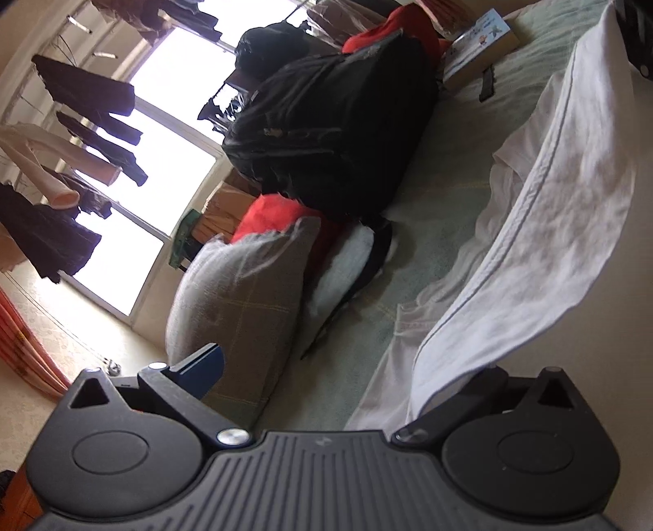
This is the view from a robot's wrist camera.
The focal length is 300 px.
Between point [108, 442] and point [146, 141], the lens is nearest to point [108, 442].
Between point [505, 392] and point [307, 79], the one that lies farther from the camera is point [307, 79].
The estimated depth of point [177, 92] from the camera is 208.6 centimetres.
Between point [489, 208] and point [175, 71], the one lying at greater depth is point [175, 71].
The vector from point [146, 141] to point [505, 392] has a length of 283.8 centimetres.
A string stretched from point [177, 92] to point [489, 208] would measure 280.0 centimetres.
